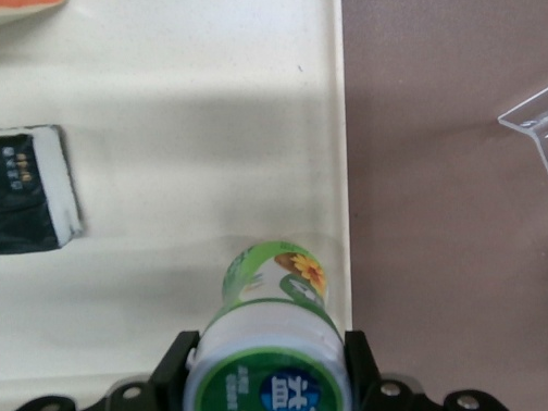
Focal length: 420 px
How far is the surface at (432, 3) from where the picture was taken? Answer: Approximately 178 millimetres
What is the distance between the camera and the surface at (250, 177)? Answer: Approximately 207 millimetres
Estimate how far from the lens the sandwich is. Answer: I don't see any sandwich in this image.
